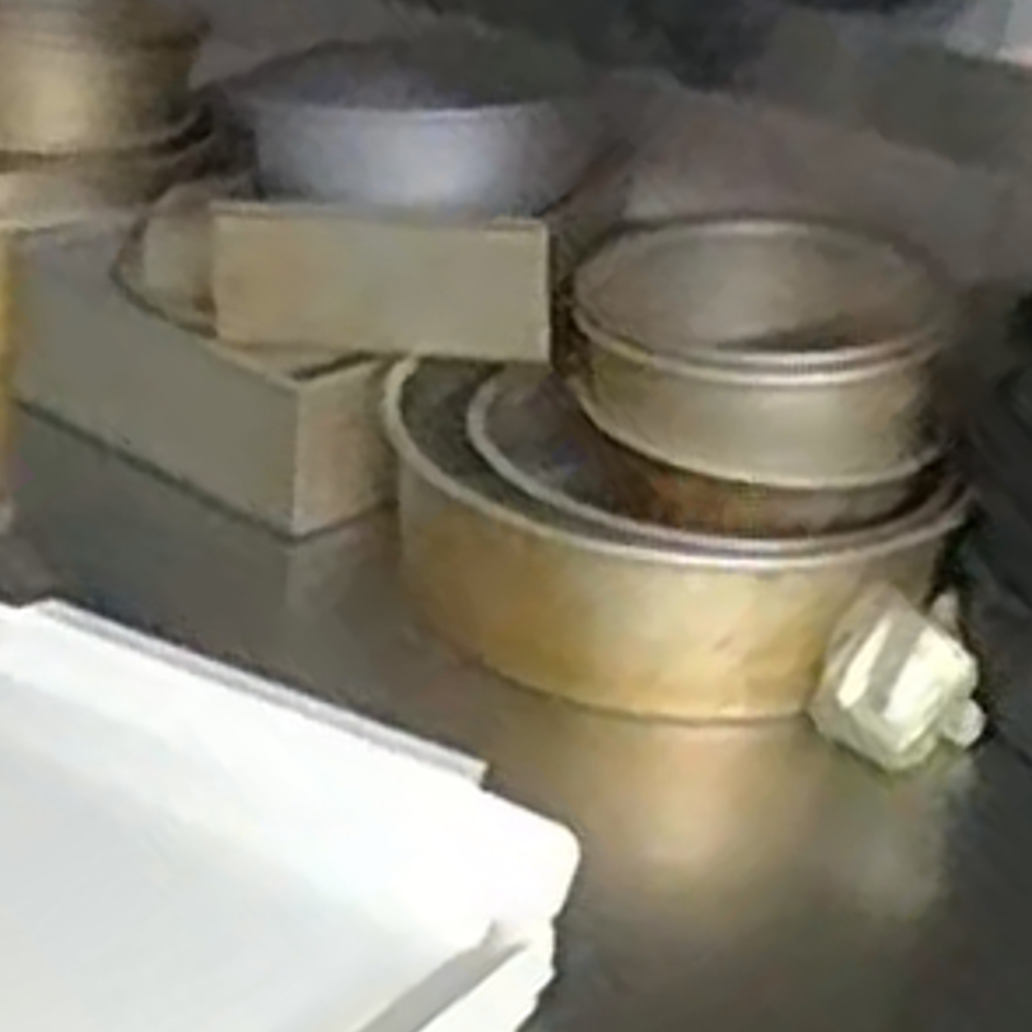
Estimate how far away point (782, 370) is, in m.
0.993
